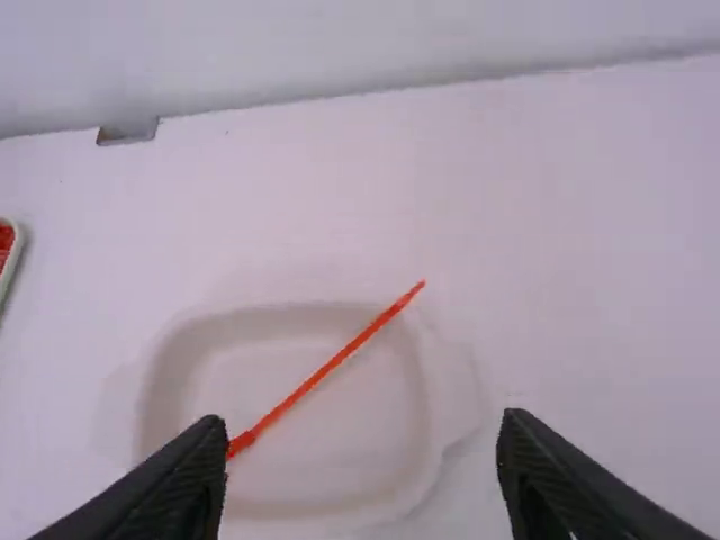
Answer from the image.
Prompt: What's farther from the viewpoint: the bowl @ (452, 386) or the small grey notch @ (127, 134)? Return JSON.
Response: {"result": "small grey notch"}

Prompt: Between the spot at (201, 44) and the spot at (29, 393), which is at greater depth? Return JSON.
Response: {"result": "spot at (201, 44)"}

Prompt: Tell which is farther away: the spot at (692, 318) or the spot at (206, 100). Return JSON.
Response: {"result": "spot at (206, 100)"}

